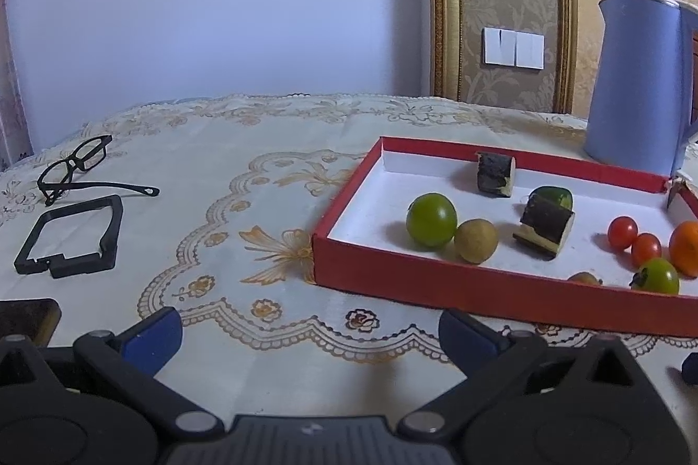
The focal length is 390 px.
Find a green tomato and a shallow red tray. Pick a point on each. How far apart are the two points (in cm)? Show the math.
Green tomato: pixel (431, 218), depth ≈ 24.0 cm
Shallow red tray: pixel (378, 268), depth ≈ 20.4 cm
Gap across the image ≈ 4.8 cm
Depth gap = 24.0 − 20.4 = 3.6 cm
Straight-line distance = √(gap across the image² + depth gap²) = √(4.8² + 3.6²) = 6.0 cm
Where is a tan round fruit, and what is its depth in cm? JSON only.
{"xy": [477, 240], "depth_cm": 22.3}
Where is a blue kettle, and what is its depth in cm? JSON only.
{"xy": [640, 126], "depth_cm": 33.0}
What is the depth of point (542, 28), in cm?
77.3
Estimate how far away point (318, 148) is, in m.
0.440
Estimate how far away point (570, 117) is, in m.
0.579
